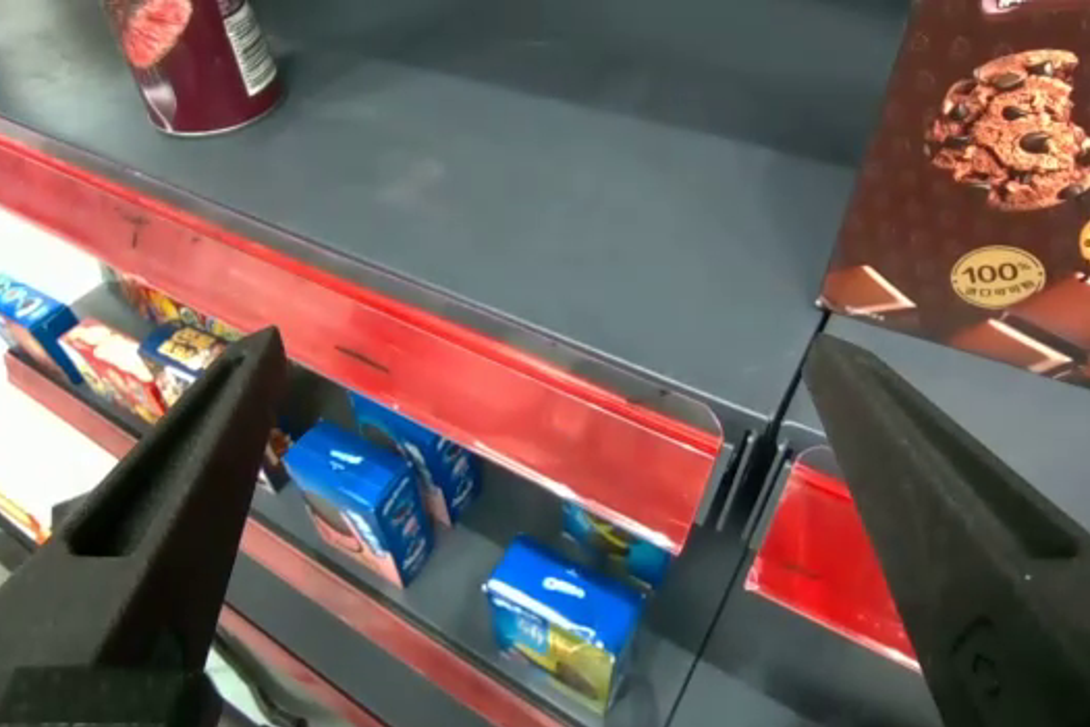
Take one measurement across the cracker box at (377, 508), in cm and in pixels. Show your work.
Actual size ≈ 14.7 cm
Edge pixels: (286, 453), (432, 541)
Apparent size = √((432 − 286)² + (541 − 453)²) = 170 px
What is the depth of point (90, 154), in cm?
31.9
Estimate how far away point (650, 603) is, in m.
0.561
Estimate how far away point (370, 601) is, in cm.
58.8
